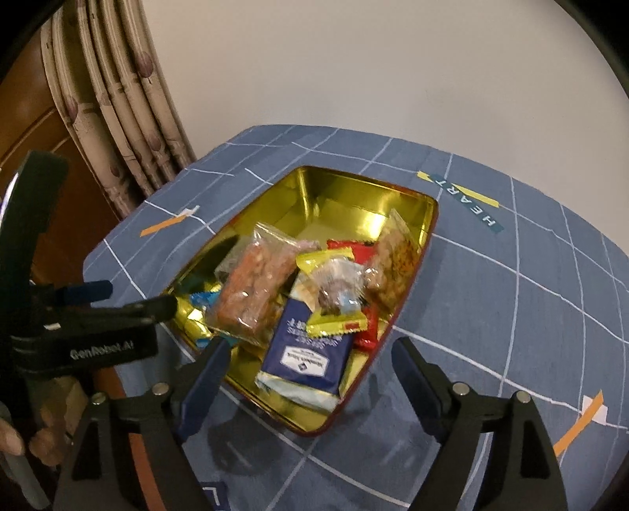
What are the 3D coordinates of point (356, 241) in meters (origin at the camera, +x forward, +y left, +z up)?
(0.242, -0.047, 0.031)

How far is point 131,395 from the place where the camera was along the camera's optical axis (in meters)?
0.173

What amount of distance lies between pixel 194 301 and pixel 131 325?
122 mm

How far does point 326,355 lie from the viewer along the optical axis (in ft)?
0.502

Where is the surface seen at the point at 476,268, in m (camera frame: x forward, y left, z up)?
(0.212, -0.176, 0.004)

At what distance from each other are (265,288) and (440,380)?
4.90 inches

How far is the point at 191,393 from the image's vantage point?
0.067 m

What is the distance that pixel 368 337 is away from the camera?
0.175 metres

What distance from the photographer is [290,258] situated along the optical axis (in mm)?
181

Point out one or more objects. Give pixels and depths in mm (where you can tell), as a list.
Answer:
- yellow-edged pack [336,295]: 155 mm
- dark blue packet [310,346]: 156 mm
- red pack [354,247]
- gold tin tray [426,224]

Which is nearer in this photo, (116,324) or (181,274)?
(116,324)

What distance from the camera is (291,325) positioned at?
0.164 m

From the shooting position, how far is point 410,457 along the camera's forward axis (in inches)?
4.88

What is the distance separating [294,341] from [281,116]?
1.928 feet

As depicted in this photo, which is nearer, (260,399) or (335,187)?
(260,399)

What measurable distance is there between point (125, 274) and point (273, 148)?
36.8cm

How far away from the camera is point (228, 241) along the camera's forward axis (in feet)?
0.782

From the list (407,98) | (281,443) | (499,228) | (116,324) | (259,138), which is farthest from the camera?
(259,138)
